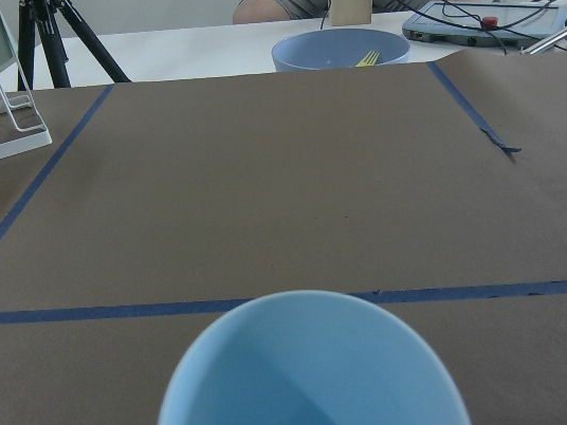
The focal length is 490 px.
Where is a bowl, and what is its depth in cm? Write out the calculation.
Location: (340, 48)
Opposite edges: (272, 52), (409, 43)
Span in the image = √((409 − 272)² + (52 − 43)²) = 137 px
Actual span ≈ 19.6 cm
Depth = focal length × actual span / span in the image = 490 × 19.6 / 137 = 70.1 cm
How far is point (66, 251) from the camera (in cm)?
34.7
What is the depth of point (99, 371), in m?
0.259
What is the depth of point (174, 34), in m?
1.173
